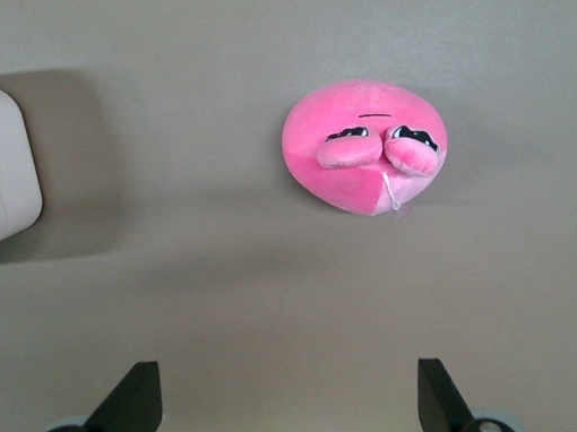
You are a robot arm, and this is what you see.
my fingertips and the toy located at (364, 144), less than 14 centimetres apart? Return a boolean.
False
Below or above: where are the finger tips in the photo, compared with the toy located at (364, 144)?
Below
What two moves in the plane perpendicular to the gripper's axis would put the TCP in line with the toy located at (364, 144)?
Right 5.5 centimetres, then up 9.1 centimetres
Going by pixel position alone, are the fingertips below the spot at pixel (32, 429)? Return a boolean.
False
